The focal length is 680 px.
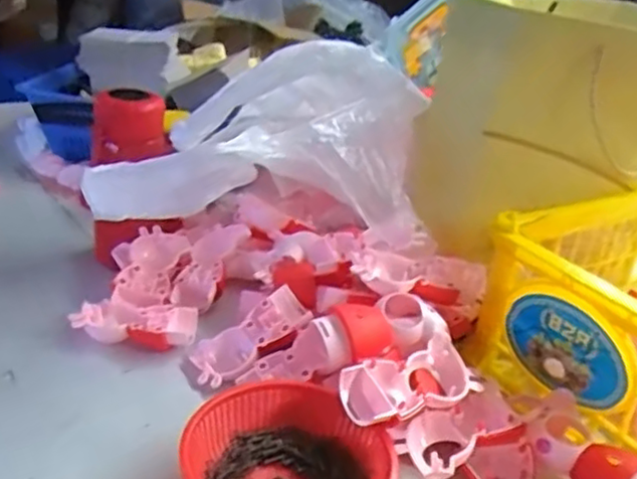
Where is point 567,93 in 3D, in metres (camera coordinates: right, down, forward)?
(0.217, -0.128, 0.595)

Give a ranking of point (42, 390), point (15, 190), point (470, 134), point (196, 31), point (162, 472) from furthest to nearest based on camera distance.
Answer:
1. point (196, 31)
2. point (15, 190)
3. point (470, 134)
4. point (42, 390)
5. point (162, 472)

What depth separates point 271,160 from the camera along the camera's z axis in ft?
1.916

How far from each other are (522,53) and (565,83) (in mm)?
44

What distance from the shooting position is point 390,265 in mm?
583

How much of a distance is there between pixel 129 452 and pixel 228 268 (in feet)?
0.870

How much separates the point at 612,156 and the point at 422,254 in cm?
20.1

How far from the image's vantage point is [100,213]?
568 mm

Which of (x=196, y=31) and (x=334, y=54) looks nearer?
(x=334, y=54)

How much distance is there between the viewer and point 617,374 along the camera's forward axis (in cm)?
49.1

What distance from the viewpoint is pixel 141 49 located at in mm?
944

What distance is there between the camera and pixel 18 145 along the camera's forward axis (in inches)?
40.45

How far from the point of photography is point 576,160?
62.5cm

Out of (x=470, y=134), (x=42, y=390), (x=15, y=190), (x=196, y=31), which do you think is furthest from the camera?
(x=196, y=31)

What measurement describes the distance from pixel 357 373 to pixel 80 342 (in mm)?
254

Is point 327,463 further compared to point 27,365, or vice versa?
point 27,365

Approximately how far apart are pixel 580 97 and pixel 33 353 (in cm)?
51.6

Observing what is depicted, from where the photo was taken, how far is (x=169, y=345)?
582mm

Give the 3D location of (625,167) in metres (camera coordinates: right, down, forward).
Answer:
(0.287, -0.067, 0.641)

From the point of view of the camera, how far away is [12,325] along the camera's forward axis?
601 mm

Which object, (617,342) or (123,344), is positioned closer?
(617,342)

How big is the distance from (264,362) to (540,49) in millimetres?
355

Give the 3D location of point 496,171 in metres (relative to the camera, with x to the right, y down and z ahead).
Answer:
(0.165, -0.063, 0.633)
